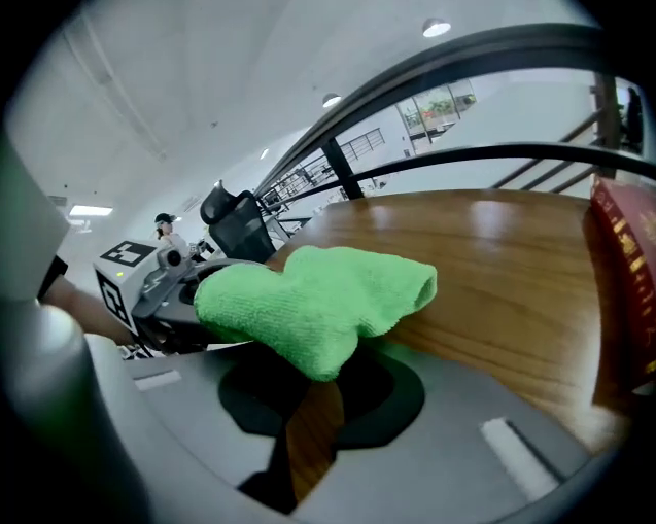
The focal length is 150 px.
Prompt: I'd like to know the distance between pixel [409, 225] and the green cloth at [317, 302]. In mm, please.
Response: 253 millimetres.

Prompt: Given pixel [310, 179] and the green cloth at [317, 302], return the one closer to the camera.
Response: The green cloth at [317, 302].

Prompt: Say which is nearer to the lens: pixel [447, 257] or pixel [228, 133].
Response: Pixel [447, 257].

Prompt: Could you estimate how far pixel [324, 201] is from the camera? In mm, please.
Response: 3885 millimetres.

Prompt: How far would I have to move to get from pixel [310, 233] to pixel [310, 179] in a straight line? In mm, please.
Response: 4378 millimetres.

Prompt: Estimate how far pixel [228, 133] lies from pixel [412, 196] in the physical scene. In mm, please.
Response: 4537 millimetres.

